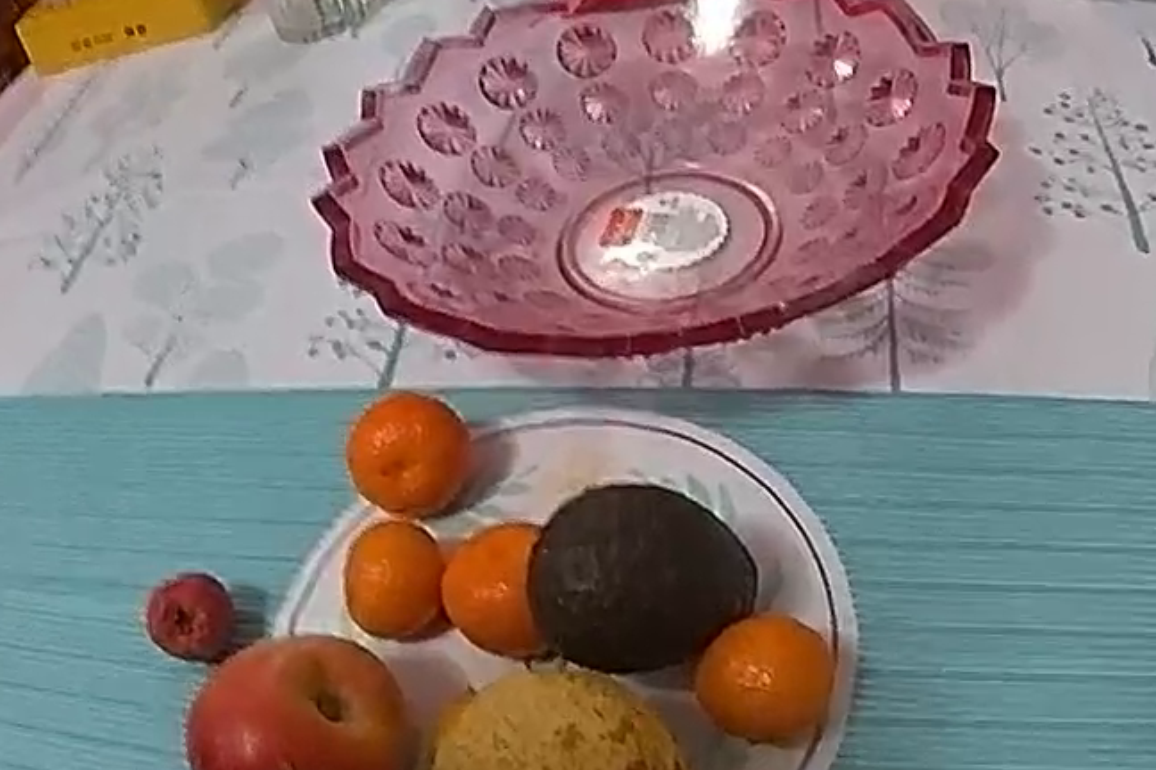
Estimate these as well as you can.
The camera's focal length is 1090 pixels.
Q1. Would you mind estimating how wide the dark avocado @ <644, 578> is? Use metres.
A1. 0.068 m

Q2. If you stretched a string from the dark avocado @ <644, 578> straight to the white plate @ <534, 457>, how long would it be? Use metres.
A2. 0.123 m

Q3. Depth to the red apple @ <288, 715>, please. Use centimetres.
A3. 29.0 cm

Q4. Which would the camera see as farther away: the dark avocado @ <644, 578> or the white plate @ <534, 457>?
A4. the white plate

